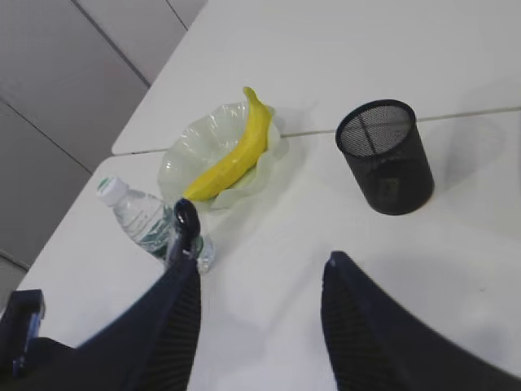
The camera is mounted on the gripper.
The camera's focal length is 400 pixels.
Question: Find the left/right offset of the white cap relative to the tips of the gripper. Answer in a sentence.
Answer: That's 15.8 centimeters left.

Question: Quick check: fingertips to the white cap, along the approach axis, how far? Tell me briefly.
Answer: 31.1 centimeters or so.

